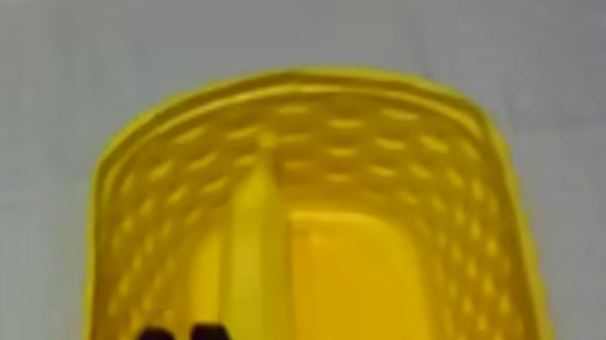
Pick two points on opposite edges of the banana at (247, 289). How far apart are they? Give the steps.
True size ~ 3.6 cm
Edges: (223, 292), (291, 286)
Size in pixels = sqrt((291 - 223)**2 + (292 - 286)**2) = 68 px
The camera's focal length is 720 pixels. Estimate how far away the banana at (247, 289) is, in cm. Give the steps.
Depth = focal length * true size / size in pixels = 720 * 3.6 / 68 = 38.1 cm
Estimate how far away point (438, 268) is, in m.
0.36
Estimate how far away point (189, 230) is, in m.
0.39
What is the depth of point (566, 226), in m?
0.38
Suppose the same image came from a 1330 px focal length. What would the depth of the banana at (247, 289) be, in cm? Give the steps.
Depth = focal length * true size / size in pixels = 1330 * 3.6 / 68 = 70.4 cm
